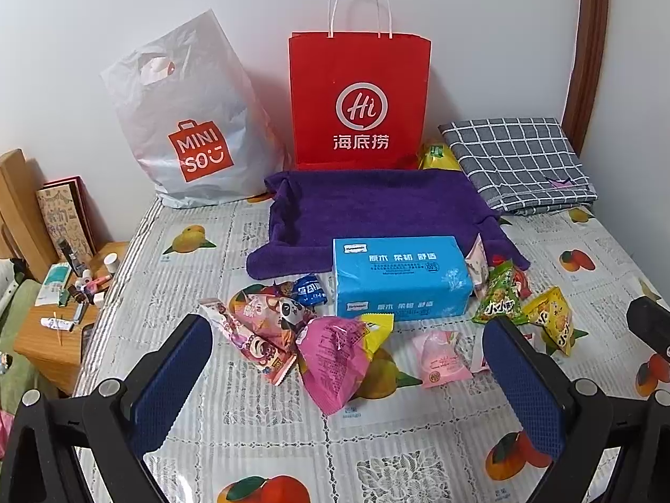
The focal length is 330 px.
Would the NumPy slice img[:, img.shape[1] // 2:] include the part of the white MINISO bag near column 193, row 120?
No
Which way should the gripper drift, left or right, to bump into the white MINISO bag near column 193, row 120?
Left
